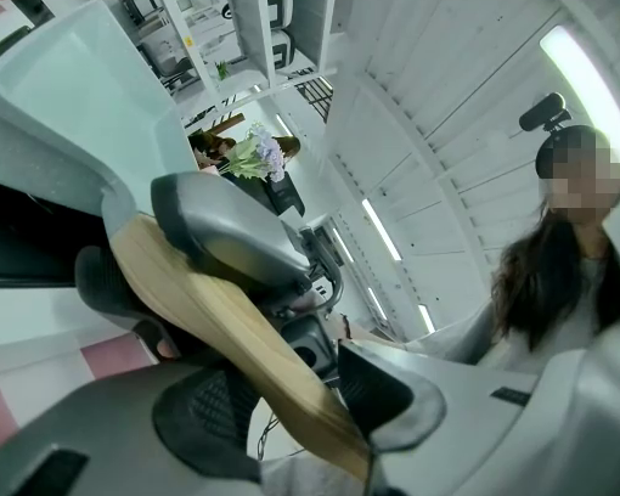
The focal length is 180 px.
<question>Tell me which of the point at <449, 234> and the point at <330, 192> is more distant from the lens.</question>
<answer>the point at <330, 192></answer>
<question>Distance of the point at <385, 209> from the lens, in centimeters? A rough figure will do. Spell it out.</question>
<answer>three hundred thirty-nine centimetres</answer>
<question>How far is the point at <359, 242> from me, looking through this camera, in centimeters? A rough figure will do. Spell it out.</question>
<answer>four hundred eighty-two centimetres</answer>
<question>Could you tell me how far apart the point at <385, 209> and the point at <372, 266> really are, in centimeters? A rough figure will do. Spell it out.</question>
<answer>one hundred seventy-two centimetres</answer>
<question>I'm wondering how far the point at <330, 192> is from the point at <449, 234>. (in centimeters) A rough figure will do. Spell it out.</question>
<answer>three hundred ten centimetres</answer>
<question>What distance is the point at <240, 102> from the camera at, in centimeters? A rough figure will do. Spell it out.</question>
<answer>one hundred seven centimetres</answer>
